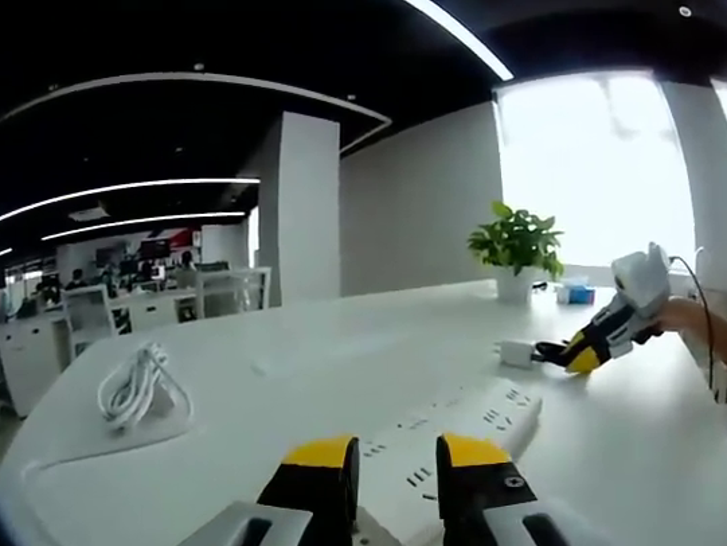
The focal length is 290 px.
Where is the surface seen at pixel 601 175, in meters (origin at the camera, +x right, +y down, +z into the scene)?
(1.815, -0.847, 1.554)

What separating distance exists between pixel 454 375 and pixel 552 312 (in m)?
0.53

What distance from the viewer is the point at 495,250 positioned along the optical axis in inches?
37.32

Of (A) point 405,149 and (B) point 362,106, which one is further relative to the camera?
(A) point 405,149

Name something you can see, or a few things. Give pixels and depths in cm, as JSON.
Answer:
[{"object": "long white plastic power strip", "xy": [411, 455], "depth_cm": 15.5}]

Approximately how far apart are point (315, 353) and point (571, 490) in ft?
1.40

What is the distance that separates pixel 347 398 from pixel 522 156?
2585mm

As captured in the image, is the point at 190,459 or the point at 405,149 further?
the point at 405,149

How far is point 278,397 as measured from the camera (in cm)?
30.7

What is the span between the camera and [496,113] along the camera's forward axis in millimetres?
2214

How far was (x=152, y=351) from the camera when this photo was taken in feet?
1.05

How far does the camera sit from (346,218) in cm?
391.5

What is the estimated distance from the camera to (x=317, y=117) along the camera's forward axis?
2.91 metres

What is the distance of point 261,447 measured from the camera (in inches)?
8.16

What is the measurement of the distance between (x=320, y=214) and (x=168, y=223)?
364.6 cm

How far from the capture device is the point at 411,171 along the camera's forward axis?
3.02 meters

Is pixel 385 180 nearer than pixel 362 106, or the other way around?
pixel 362 106

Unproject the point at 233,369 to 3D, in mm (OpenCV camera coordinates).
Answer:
(-209, 144, 397)
